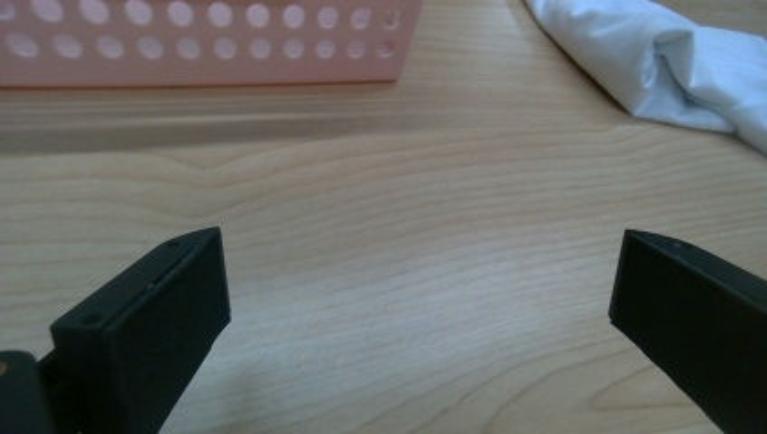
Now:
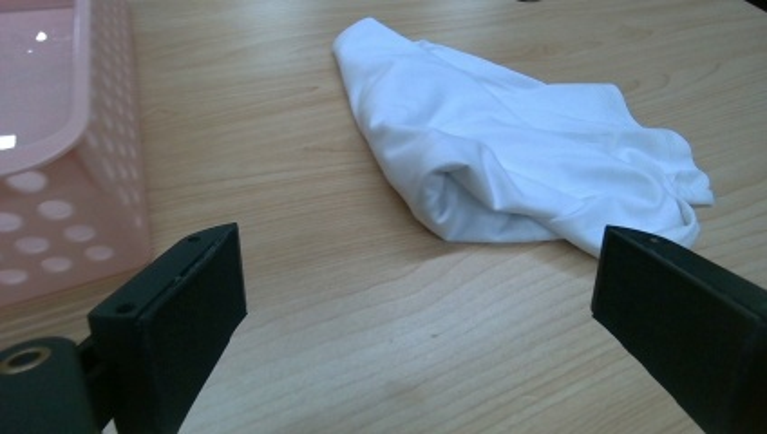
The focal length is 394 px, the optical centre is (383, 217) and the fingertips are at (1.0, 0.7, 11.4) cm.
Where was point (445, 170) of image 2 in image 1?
[661, 40]
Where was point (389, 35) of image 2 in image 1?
out of view
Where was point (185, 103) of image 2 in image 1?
out of view
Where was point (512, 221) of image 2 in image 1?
[690, 108]
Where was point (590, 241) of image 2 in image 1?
[763, 132]
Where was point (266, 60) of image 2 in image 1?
out of view
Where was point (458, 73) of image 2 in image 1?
out of view
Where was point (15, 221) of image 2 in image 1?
out of view
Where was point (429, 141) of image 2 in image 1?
[648, 17]
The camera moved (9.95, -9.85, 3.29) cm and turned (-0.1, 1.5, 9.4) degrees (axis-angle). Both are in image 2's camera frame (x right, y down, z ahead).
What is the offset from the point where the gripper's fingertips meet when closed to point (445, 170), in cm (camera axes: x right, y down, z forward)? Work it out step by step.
In image 1: (661, 40)
Lens distortion: small
Corrected for the turn = (661, 40) rotated by (0.1, -1.5, -9.4) degrees = (614, 1)
Shift in x = 614 - 445 = 169 px
Pixels from centre = 614 - 383 = 231 px
Depth = (focal length * move right - pixels from centre * move ahead) / shift = (394 * 9.95 - 231 * 3.29) / 169 = (3920.3 - 759.99) / 169 = 3160.31 / 169 = 18.7 cm
Right of the camera = (x - centre x) * depth / focal length = (445 - 383) * 18.7 / 394 = 2.9 cm
Down from the camera = (y - centre y) * depth / focal length = (170 - 217) * 18.7 / 394 = -2.2 cm
From the fingertips = (right, down, depth) - fingertips = (2.9, -2.2, 18.7) - (1.0, 0.7, 11.4) = (1.9, -2.9, 7.3) cm
Between the fingers? no
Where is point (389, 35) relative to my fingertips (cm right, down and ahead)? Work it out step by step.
In image 1: out of view, so can't triangulate
Estimated depth ≈ 28.5 cm
Right of the camera = (x - centre x) * depth / focal length = (389 - 383) * 28.5 / 394 = 0.4 cm
Down from the camera = (y - centre y) * depth / focal length = (35 - 217) * 28.5 / 394 = -13.2 cm
From the fingertips = (right, down, depth) - fingertips = (0.4, -13.2, 28.5) - (1.0, 0.7, 11.4) = (-0.6, -13.9, 17.1) cm
Between the fingers? no
